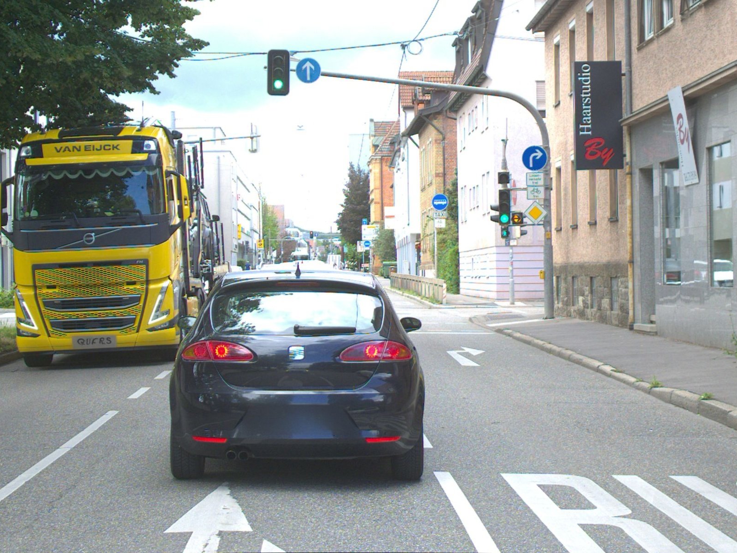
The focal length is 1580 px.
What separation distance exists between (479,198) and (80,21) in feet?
123

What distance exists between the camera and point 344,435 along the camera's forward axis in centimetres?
998

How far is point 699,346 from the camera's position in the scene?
81.0 ft

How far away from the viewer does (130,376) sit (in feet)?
72.2

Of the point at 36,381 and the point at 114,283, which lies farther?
the point at 114,283

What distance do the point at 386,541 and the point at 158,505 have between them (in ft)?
6.37

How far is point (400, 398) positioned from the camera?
10.1 meters

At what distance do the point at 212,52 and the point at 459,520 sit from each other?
18.2m

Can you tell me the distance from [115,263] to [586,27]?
15.7 metres

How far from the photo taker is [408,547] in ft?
27.8

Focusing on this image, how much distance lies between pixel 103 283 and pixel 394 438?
14419 millimetres

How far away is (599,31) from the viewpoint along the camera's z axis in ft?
112

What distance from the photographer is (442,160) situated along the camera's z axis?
3150 inches

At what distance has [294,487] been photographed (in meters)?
10.6

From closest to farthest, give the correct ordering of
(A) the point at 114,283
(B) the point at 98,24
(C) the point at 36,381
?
(C) the point at 36,381 → (A) the point at 114,283 → (B) the point at 98,24

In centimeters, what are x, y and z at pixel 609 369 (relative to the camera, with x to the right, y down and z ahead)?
(334, 129, 2193)

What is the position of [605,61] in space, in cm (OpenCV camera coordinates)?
(506, -456, 3383)

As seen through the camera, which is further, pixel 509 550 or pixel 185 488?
pixel 185 488

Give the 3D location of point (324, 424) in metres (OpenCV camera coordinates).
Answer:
(-0.28, 0.93, 9.98)

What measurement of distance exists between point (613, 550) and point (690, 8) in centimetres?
1821

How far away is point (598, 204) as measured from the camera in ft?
114

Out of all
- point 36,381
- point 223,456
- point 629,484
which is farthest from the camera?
point 36,381

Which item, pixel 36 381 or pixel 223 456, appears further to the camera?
pixel 36 381
